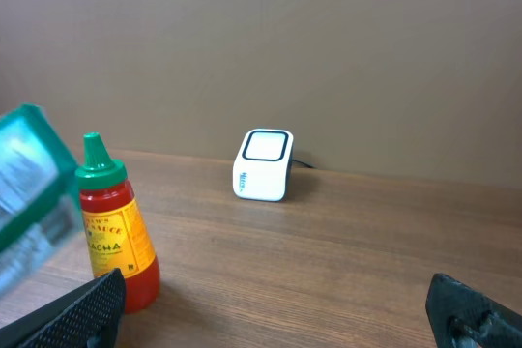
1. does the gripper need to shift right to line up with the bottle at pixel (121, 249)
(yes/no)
no
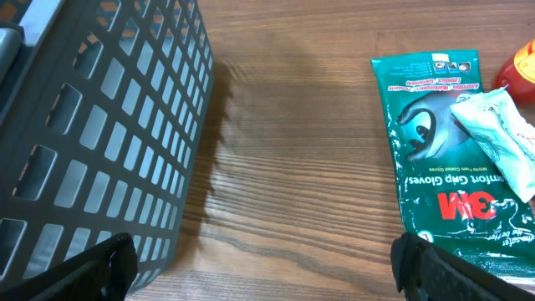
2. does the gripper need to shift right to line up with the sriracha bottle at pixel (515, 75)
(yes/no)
yes
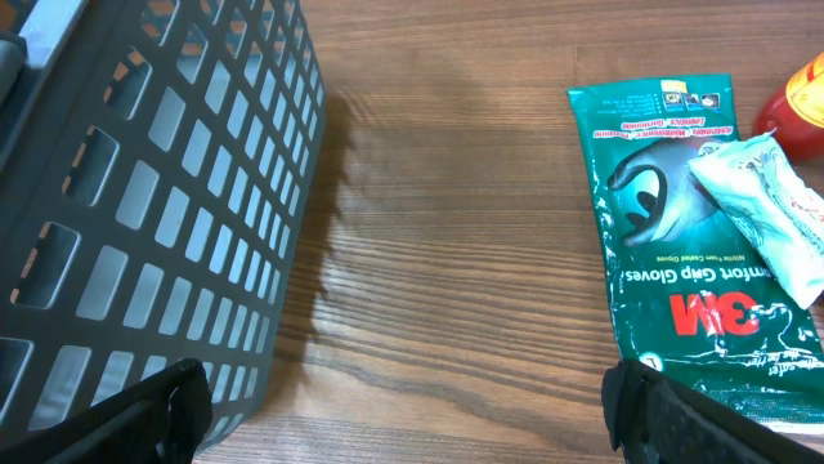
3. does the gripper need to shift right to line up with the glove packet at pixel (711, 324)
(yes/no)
yes
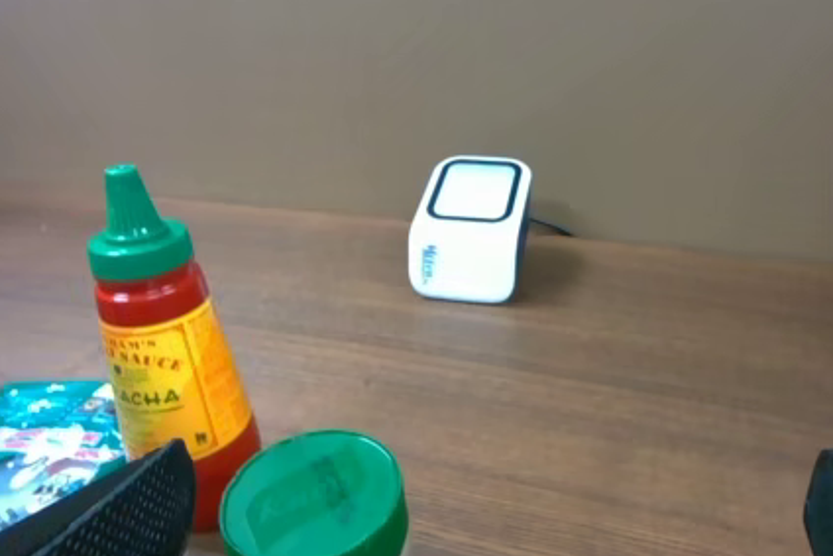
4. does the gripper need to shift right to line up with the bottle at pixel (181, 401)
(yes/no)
no
